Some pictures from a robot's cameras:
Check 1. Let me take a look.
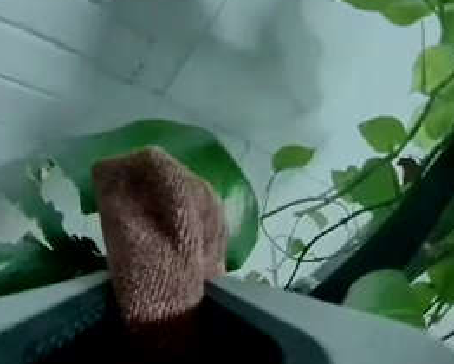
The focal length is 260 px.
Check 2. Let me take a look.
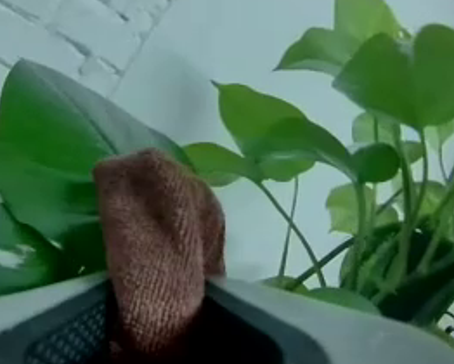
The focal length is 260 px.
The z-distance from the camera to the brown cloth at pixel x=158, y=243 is 3 inches.
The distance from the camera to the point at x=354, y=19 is 9 inches.
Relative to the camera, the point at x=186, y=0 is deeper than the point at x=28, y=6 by 4 inches.
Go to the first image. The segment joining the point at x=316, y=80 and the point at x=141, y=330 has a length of 22 inches.
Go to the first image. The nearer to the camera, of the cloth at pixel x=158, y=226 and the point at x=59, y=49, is the cloth at pixel x=158, y=226.
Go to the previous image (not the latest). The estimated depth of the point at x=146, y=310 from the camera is 3 inches.
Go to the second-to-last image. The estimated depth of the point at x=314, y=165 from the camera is 31 inches.
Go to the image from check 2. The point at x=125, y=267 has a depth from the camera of 3 inches.
